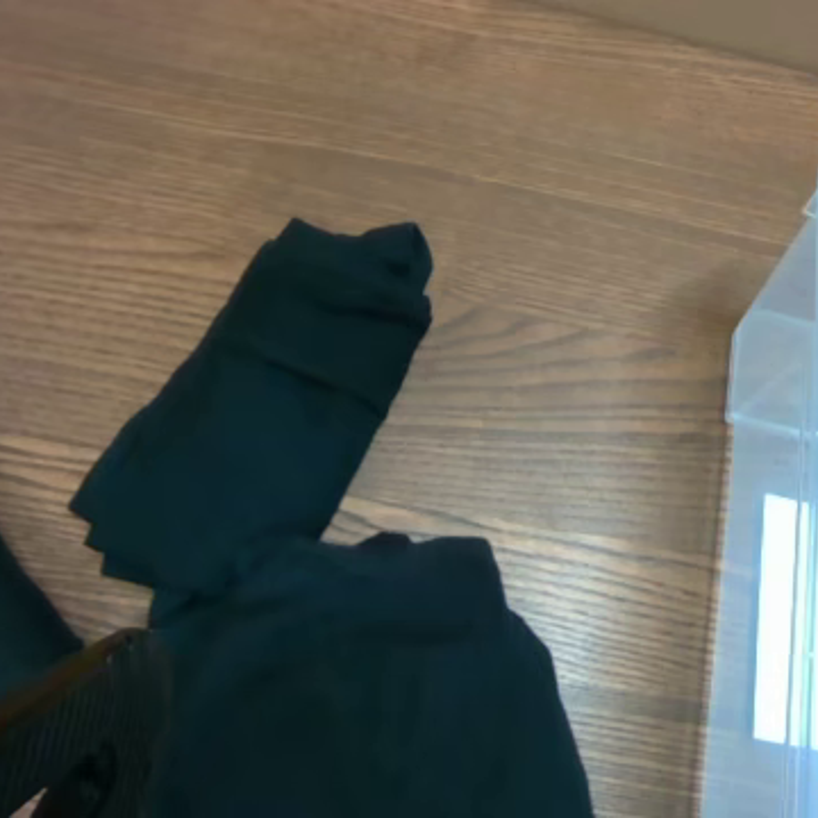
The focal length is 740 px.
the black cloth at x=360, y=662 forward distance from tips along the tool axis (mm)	155
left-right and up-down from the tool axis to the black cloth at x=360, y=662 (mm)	left 64, down 154
